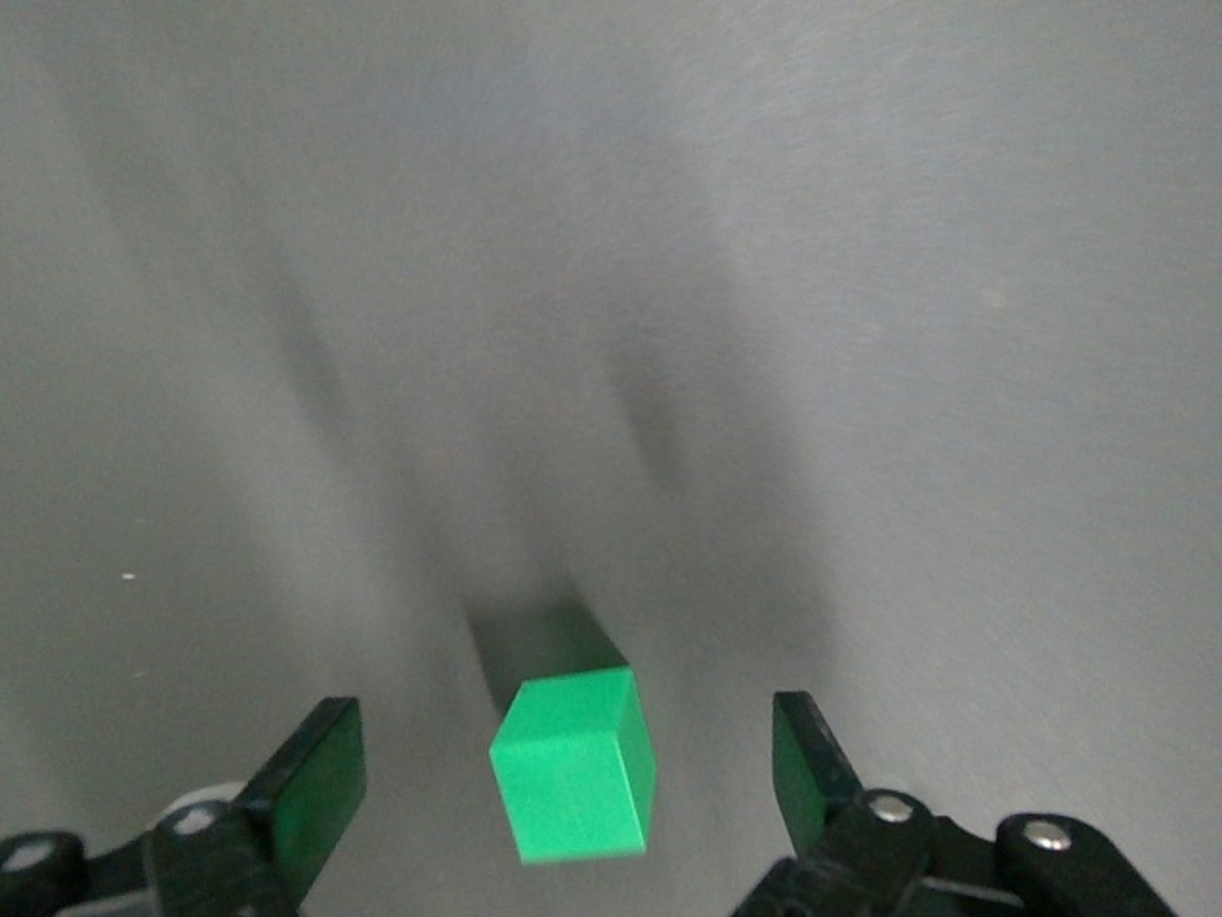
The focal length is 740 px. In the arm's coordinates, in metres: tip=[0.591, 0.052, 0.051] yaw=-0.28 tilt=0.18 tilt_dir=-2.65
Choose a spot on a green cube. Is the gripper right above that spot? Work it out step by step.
Green cube: at (569, 755)
Spot straight below the gripper: (605, 639)
Error right in the picture ≈ -0.005 m
Error up in the picture ≈ -0.016 m
Picture right, in the arm's axes = (cos(yaw), sin(yaw)) = (cos(-0.28), sin(-0.28)) = (0.961, -0.276)
Picture up, in the arm's axes = (-sin(yaw), cos(yaw)) = (0.276, 0.961)
Move = error right * picture right + error up * picture up = -0.005 * (0.961, -0.276) + (-0.016) * (0.276, 0.961) = (-0.009, -0.014) m
Target = tip + move = (0.591, 0.052) + (-0.009, -0.014) = (0.582, 0.038) m
Length of the move = sqrt((-0.009)^2 + (-0.014)^2) = 0.017 m
Lined up (within 0.02 m)? 0.017 < 0.02, so yes
